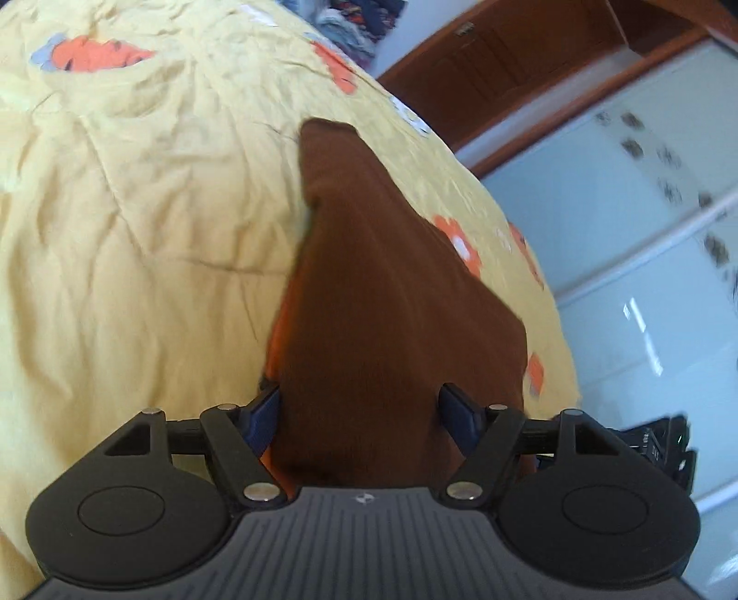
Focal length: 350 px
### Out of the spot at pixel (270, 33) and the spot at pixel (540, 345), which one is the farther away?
the spot at pixel (540, 345)

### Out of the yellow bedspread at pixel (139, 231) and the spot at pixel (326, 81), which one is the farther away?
the spot at pixel (326, 81)

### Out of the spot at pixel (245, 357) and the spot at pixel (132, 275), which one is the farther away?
the spot at pixel (245, 357)

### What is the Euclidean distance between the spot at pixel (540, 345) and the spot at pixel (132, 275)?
roughly 0.563 metres

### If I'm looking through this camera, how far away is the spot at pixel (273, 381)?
roughly 0.145 metres

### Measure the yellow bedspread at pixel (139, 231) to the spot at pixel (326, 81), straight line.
roughly 0.346 metres

